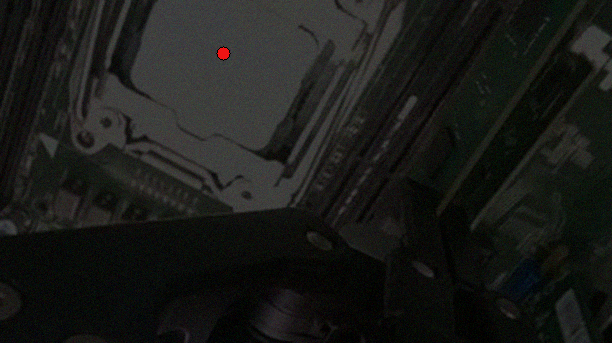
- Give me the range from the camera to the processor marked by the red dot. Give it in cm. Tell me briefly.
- Roughly 18.9 centimeters.
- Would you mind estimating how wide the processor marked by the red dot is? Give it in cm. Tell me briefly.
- Somewhere near 4.5 centimeters.
